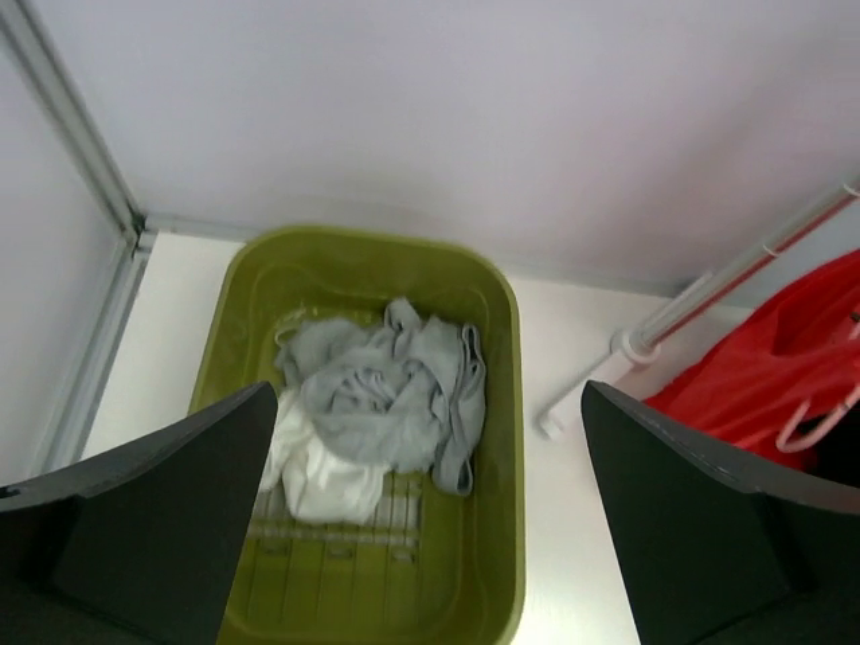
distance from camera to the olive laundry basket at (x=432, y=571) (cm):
53.4
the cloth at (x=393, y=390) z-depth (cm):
53.4
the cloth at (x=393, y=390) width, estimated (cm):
23.3
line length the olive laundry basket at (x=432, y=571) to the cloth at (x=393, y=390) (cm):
18.9
